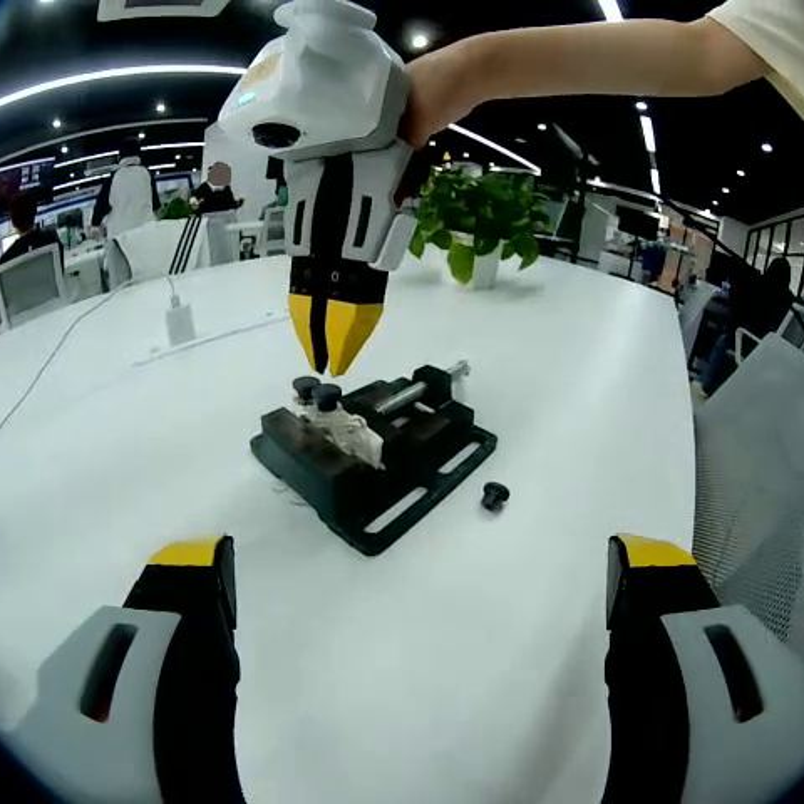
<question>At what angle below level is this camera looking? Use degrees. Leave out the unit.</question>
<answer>31</answer>
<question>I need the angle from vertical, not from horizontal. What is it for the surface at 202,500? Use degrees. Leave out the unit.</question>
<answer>90</answer>
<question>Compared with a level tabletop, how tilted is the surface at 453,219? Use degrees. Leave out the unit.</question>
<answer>87</answer>
